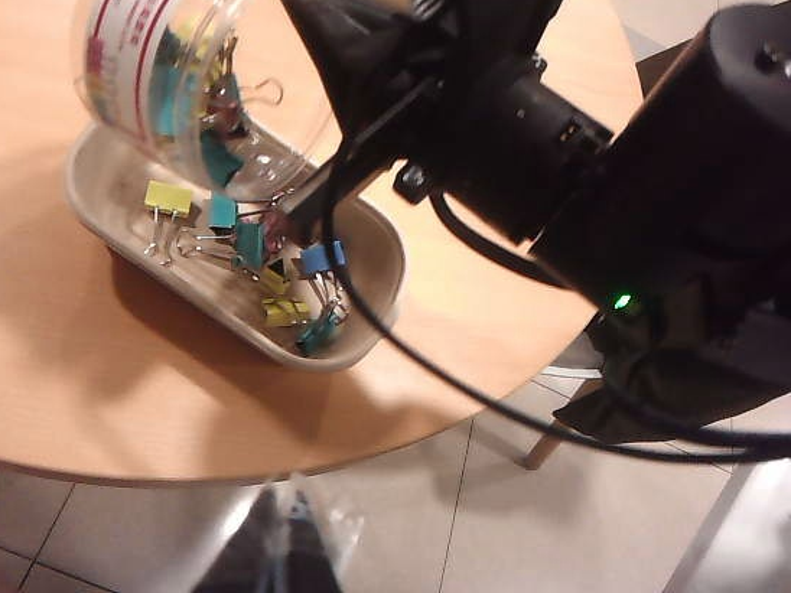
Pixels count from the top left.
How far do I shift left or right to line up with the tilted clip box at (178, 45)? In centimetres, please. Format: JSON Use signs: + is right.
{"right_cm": -5.3}
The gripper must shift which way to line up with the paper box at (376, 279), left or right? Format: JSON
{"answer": "right"}
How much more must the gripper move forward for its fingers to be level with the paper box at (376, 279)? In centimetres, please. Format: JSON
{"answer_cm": 26.0}
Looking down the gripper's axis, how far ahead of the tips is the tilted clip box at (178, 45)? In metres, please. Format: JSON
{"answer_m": 0.184}
